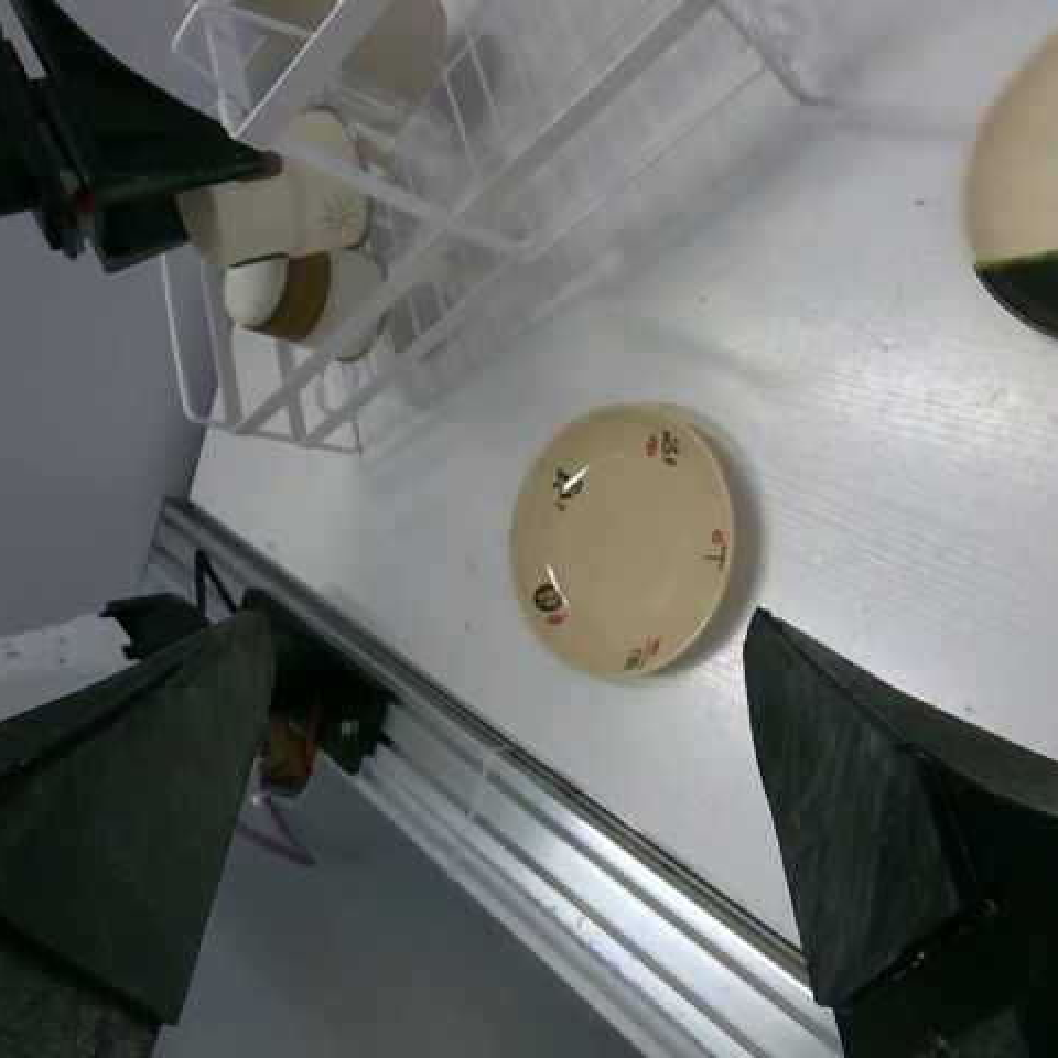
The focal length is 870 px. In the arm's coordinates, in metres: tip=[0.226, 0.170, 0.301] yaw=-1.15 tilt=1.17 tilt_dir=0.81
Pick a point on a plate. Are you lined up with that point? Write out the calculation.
Plate: pixel (622, 516)
Going straight down, the gripper lands at: (992, 642)
Offset right in the image ≈ -0.187 m
Offset up in the image ≈ 0.072 m
Image right, in the arm's axes = (cos(yaw), sin(yaw)) = (cos(-1.15), sin(-1.15)) = (0.408, -0.913)
Image up, in the arm's axes = (-sin(yaw), cos(yaw)) = (0.913, 0.408)
Move = offset right × image right + offset up × image up = -0.187 × (0.408, -0.913) + 0.072 × (0.913, 0.408) = (-0.011, 0.200) m
Target = tip + move = (0.226, 0.170) + (-0.011, 0.200) = (0.215, 0.370) m
Distance to move = √((-0.011)² + 0.200²) = 0.200 m
Lined up (within 0.02 m)? 0.200 ≥ 0.02, so no
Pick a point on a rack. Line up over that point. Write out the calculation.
Rack: pixel (541, 159)
Going straight down, the gripper lands at: (992, 642)
Offset right in the image ≈ -0.164 m
Offset up in the image ≈ 0.238 m
Image right, in the arm's axes = (cos(yaw), sin(yaw)) = (cos(-1.15), sin(-1.15)) = (0.408, -0.913)
Image up, in the arm's axes = (-sin(yaw), cos(yaw)) = (0.913, 0.408)
Move = offset right × image right + offset up × image up = -0.164 × (0.408, -0.913) + 0.238 × (0.913, 0.408) = (0.150, 0.247) m
Target = tip + move = (0.226, 0.170) + (0.150, 0.247) = (0.376, 0.417) m
Distance to move = √(0.150² + 0.247²) = 0.289 m
Lined up to begin with (within 0.02 m)? 0.289 ≥ 0.02, so no
